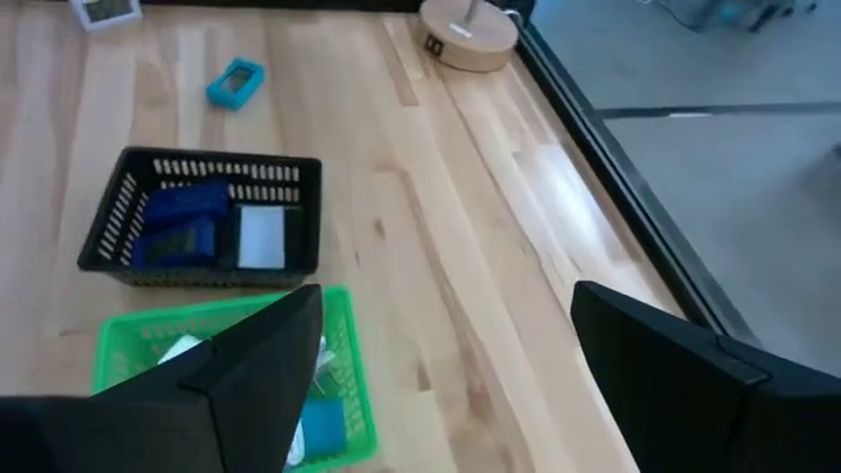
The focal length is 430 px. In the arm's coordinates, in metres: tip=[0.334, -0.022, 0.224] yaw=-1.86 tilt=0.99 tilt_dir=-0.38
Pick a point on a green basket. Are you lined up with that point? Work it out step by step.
Green basket: at (155, 337)
Spot straight below the gripper: (383, 456)
Gap right in the image ≈ -0.159 m
Gap up in the image ≈ 0.061 m
Image right, in the arm's axes = (cos(yaw), sin(yaw)) = (cos(-1.86), sin(-1.86)) = (-0.285, -0.958)
Image up, in the arm's axes = (-sin(yaw), cos(yaw)) = (0.958, -0.285)
Move = gap right × image right + gap up × image up = -0.159 × (-0.285, -0.958) + 0.061 × (0.958, -0.285) = (0.104, 0.135) m
Target = tip + move = (0.334, -0.022) + (0.104, 0.135) = (0.438, 0.113) m
Distance to move = √(0.104² + 0.135²) = 0.170 m
Lined up (within 0.02 m)? 0.170 ≥ 0.02, so no
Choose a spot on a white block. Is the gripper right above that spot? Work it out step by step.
White block: at (263, 237)
Spot straight below the gripper: (383, 456)
Gap right in the image ≈ -0.111 m
Gap up in the image ≈ 0.158 m
Image right, in the arm's axes = (cos(yaw), sin(yaw)) = (cos(-1.86), sin(-1.86)) = (-0.285, -0.958)
Image up, in the arm's axes = (-sin(yaw), cos(yaw)) = (0.958, -0.285)
Move = gap right × image right + gap up × image up = -0.111 × (-0.285, -0.958) + 0.158 × (0.958, -0.285) = (0.183, 0.061) m
Target = tip + move = (0.334, -0.022) + (0.183, 0.061) = (0.517, 0.039) m
Distance to move = √(0.183² + 0.061²) = 0.193 m
Lined up (within 0.02 m)? 0.193 ≥ 0.02, so no
